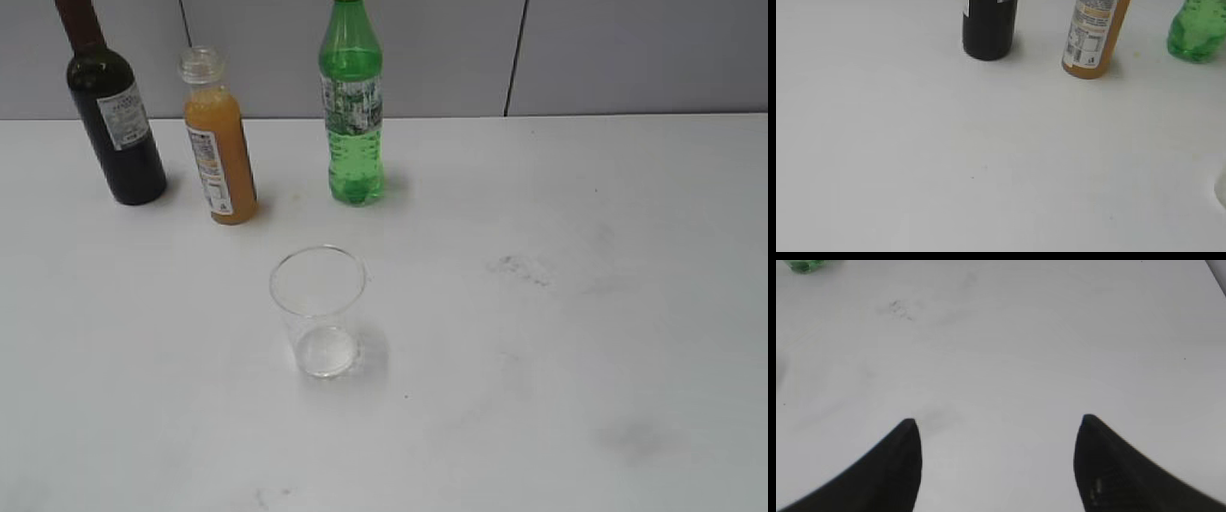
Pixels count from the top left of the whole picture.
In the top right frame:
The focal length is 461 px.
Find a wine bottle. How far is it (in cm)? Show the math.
Pixel: (990, 12)
Edge pixels: (962, 15), (1015, 17)
Apparent size = √((1015 − 962)² + (17 − 15)²) = 53 px
Real size ≈ 5.9 cm
Distance = focal length × real size ÷ apparent size = 461 × 5.9 ÷ 53 = 51.3 cm
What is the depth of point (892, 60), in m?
0.548
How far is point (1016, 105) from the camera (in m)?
0.502
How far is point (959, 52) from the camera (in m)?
0.560
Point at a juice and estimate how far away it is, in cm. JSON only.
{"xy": [1098, 20], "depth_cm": 47.3}
